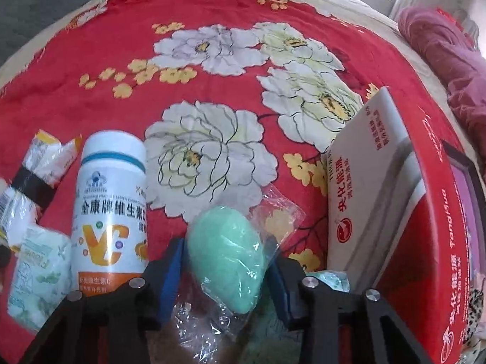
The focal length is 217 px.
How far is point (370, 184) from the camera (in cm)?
10.5
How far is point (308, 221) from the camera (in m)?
0.144
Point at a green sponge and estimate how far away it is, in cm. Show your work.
Position in the image: (226, 256)
Edges: (192, 272), (264, 249)
Size in pixels = √((264 - 192)² + (272 - 249)²) = 76 px
Actual size ≈ 3.5 cm
Depth = focal length × actual size / size in pixels = 217 × 3.5 / 76 = 10.0 cm
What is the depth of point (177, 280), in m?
0.092
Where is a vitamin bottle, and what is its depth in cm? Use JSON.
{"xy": [109, 203], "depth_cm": 10.5}
